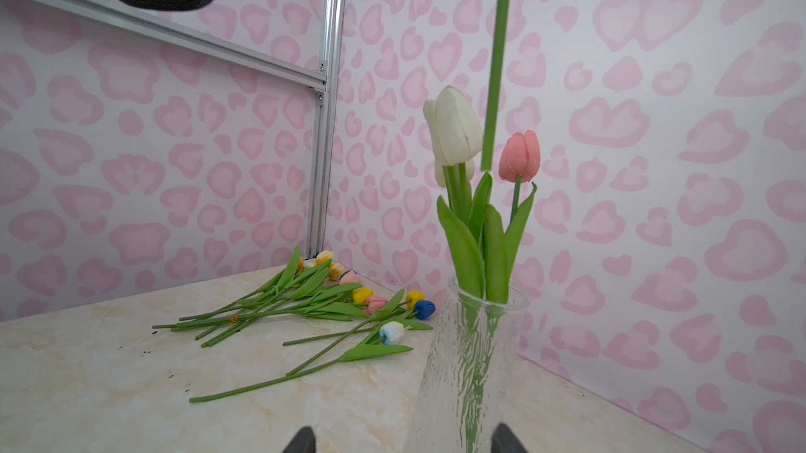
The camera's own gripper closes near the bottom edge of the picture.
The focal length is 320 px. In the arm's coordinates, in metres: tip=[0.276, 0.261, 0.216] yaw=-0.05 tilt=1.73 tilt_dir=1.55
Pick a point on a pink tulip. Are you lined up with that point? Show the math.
Pink tulip: at (521, 157)
Spot straight below the gripper: below the picture
Gap right in the picture ≈ 0.098 m
Gap up in the picture ≈ 0.223 m
Picture right, in the arm's axes = (cos(yaw), sin(yaw)) = (cos(-0.05), sin(-0.05)) = (0.999, -0.050)
Picture up, in the arm's axes = (-sin(yaw), cos(yaw)) = (0.050, 0.999)
Move = gap right × picture right + gap up × picture up = 0.098 × (0.999, -0.050) + 0.223 × (0.050, 0.999) = (0.109, 0.218) m
Goal = tip + move = (0.276, 0.261) + (0.109, 0.218) = (0.385, 0.479) m
Length of the move = √(0.109² + 0.218²) = 0.244 m
Lined up (within 0.02 m)? 0.244 ≥ 0.02, so no
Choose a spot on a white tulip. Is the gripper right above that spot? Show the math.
White tulip: at (453, 123)
Spot straight below the gripper: below the picture
Gap right in the picture ≈ 0.022 m
Gap up in the picture ≈ 0.142 m
Picture right, in the arm's axes = (cos(yaw), sin(yaw)) = (cos(-0.05), sin(-0.05)) = (0.999, -0.050)
Picture up, in the arm's axes = (-sin(yaw), cos(yaw)) = (0.050, 0.999)
Move = gap right × picture right + gap up × picture up = 0.022 × (0.999, -0.050) + 0.142 × (0.050, 0.999) = (0.029, 0.141) m
Goal = tip + move = (0.276, 0.261) + (0.029, 0.141) = (0.305, 0.402) m
Length of the move = √(0.029² + 0.141²) = 0.144 m
Lined up (within 0.02 m)? 0.144 ≥ 0.02, so no
